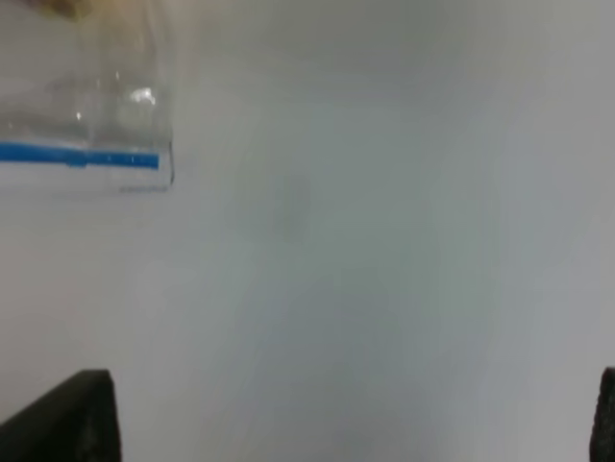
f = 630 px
[INFO] gap fingertips the blue strip (centimetres): 35.4
